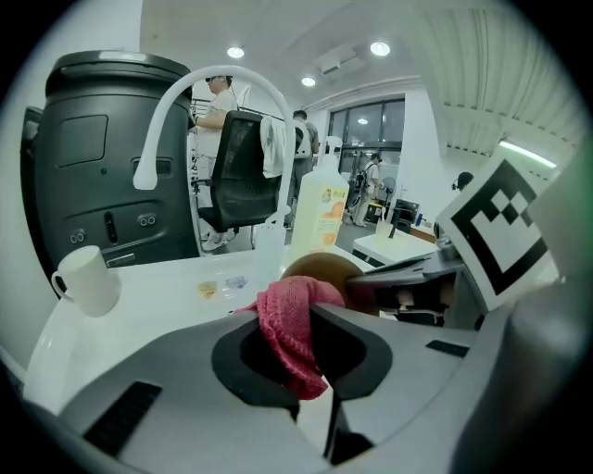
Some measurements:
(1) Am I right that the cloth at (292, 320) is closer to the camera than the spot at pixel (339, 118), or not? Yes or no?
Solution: Yes
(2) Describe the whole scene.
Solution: A gripper holds a red cloth over a white surface, with a white mug to the left and a bottle of pale yellow liquid further back. A curved white spout rises near the middle, and a large dark container stands on the left. Behind them are a black office chair and a few people in a bright room.
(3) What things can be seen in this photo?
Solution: There is a mug, a red cloth, a bottle of pale yellow liquid, a curved white spout, a large dark container, an office chair, a black and white marker and some people.
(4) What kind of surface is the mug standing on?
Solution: A smooth white tabletop or counter.
